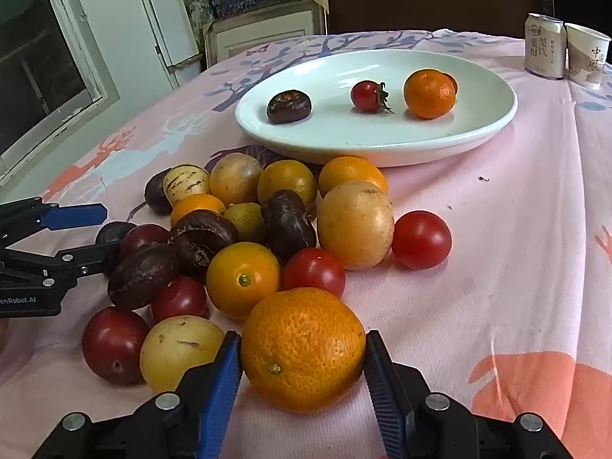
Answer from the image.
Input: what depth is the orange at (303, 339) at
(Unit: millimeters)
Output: 103 millimeters from the camera.
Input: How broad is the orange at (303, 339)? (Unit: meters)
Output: 0.042 meters
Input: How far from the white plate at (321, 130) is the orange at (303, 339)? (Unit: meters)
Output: About 0.218 meters.
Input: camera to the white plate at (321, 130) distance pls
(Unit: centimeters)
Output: That's 27.2 centimeters.
